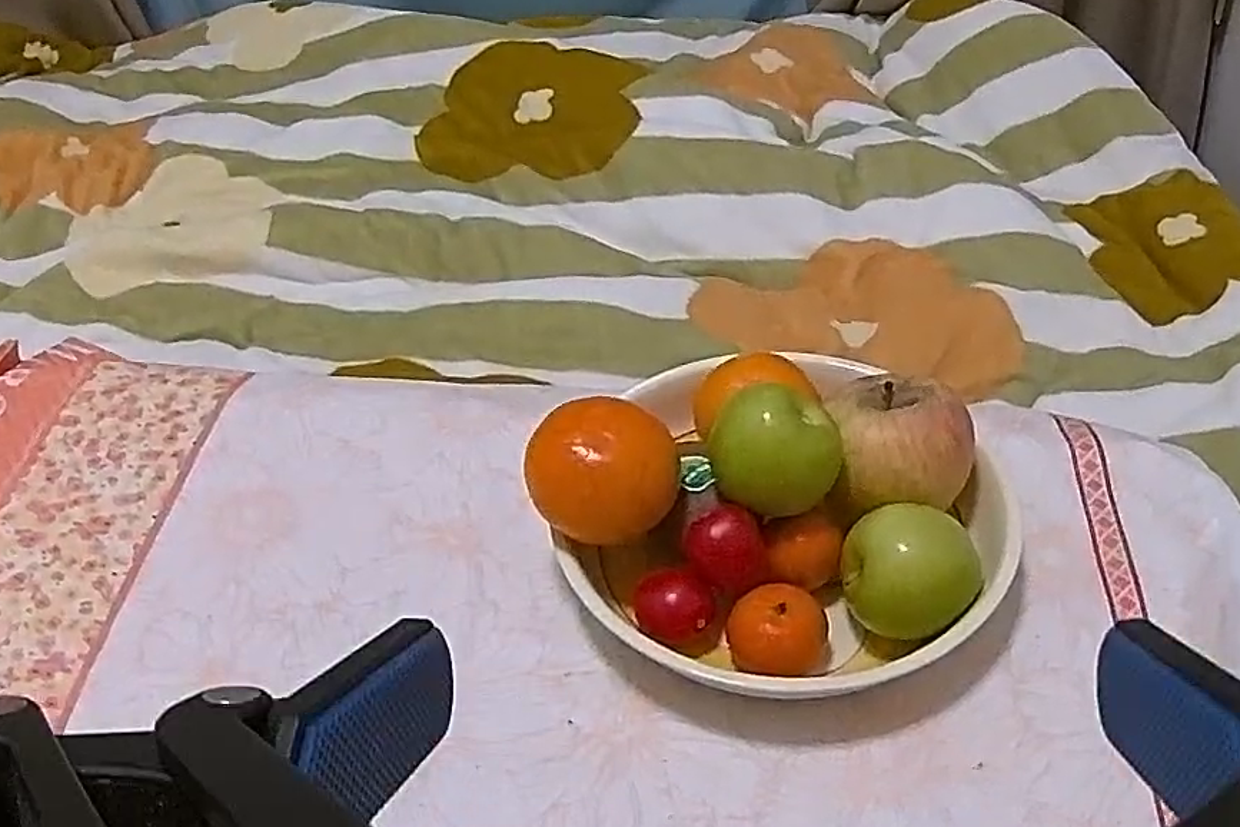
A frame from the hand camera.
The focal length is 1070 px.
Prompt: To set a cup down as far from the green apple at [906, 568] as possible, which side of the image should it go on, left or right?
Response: left

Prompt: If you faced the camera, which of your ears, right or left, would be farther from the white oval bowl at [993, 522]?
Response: right

